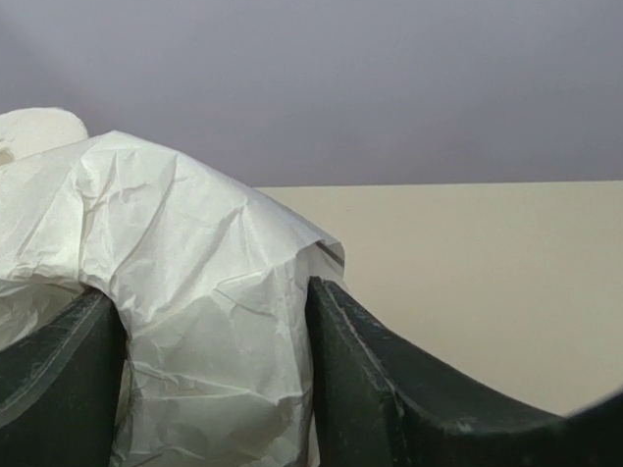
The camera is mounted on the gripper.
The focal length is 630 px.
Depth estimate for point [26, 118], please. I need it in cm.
31.9 cm
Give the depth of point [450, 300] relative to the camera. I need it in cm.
31.3 cm
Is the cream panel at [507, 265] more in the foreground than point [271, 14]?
Yes
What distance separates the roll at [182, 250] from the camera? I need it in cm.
12.5 cm
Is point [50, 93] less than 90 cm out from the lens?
Yes
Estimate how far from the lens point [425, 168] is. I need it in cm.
56.7 cm
